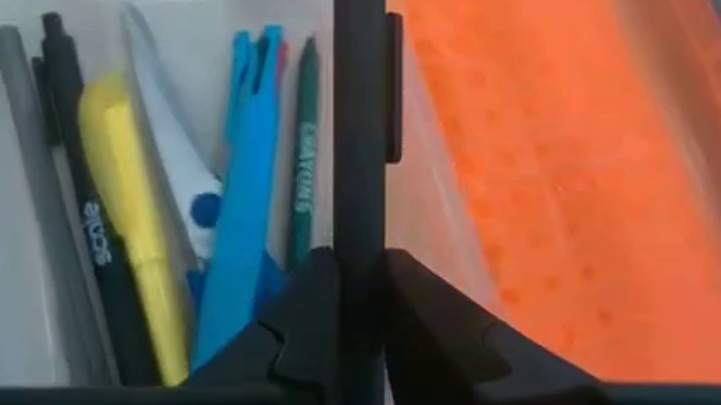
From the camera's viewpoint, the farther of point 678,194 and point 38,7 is point 678,194.
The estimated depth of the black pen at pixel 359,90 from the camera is 103 mm.
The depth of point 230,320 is 143 mm.
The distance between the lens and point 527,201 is 223 mm.
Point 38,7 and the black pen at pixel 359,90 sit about 131 mm from each other.
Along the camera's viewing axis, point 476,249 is 173 mm out.
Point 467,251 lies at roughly 174 mm from the camera.
